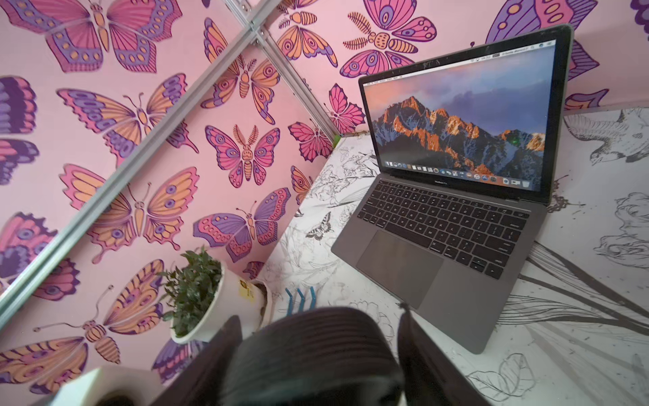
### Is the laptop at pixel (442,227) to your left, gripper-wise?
No.

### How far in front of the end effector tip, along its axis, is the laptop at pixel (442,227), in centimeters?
26.2 centimetres.

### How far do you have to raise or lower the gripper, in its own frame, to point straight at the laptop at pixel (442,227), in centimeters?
Down: 12.3 centimetres.

